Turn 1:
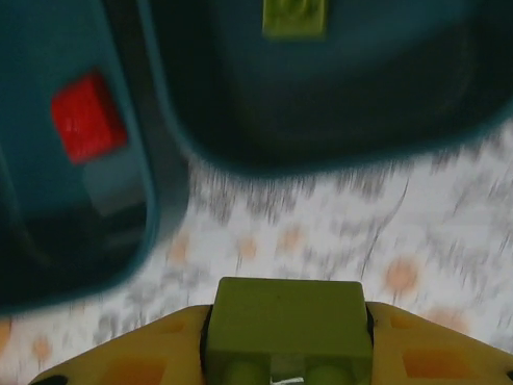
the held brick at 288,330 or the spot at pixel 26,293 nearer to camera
The held brick at 288,330.
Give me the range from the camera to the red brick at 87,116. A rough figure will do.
25cm.
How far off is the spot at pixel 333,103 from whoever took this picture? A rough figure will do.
23cm.
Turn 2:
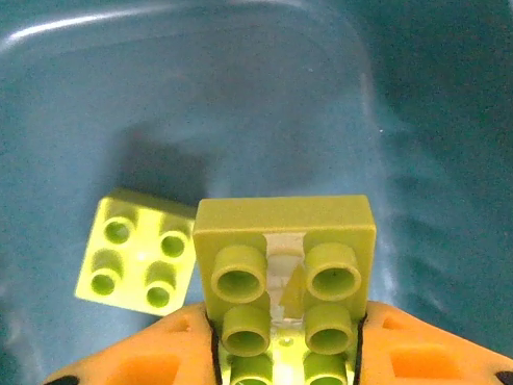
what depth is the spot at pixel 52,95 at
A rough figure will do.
13cm.
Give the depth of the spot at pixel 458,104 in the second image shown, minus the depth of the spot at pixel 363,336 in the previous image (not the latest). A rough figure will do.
3cm.
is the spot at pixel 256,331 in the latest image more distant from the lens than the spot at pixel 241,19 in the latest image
No.
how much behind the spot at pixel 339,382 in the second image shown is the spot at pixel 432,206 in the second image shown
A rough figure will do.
6cm.
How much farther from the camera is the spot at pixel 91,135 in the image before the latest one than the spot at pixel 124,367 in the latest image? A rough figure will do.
18cm.
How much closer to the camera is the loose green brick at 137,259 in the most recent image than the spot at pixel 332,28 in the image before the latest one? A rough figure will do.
10cm.
